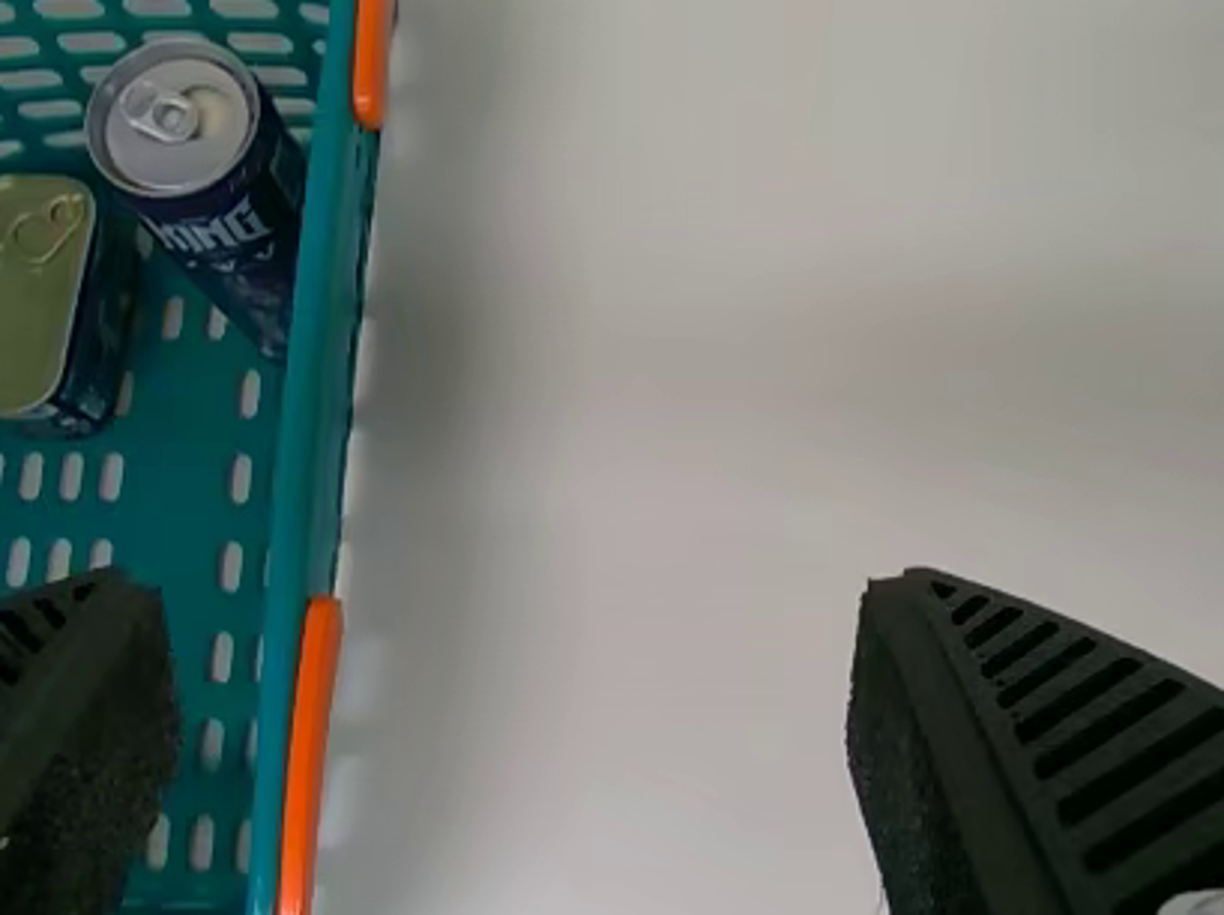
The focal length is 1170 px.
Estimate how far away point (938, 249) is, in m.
0.34
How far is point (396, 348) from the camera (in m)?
0.35
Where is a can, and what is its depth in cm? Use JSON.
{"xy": [190, 139], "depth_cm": 35.2}
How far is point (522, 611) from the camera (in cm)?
32.8
